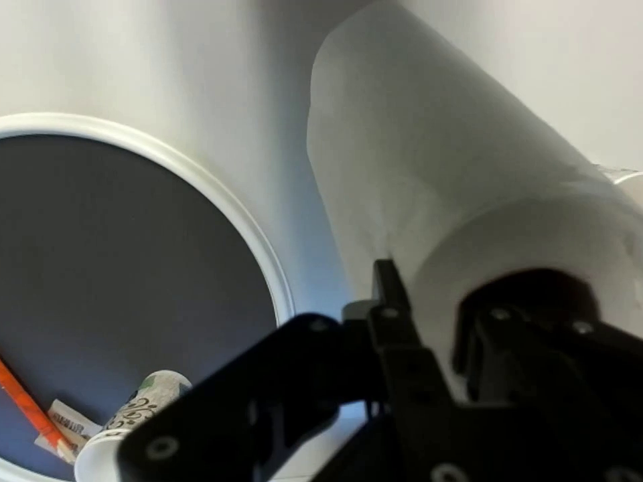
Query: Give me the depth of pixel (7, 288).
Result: Around 20.2 inches
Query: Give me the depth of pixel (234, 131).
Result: Around 18.5 inches
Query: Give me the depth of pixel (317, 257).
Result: Around 20.1 inches
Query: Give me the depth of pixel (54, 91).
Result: Around 18.2 inches
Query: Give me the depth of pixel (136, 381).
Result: Around 21.4 inches
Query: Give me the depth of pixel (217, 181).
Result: Around 18.9 inches
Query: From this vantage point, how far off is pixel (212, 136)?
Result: Around 18.5 inches
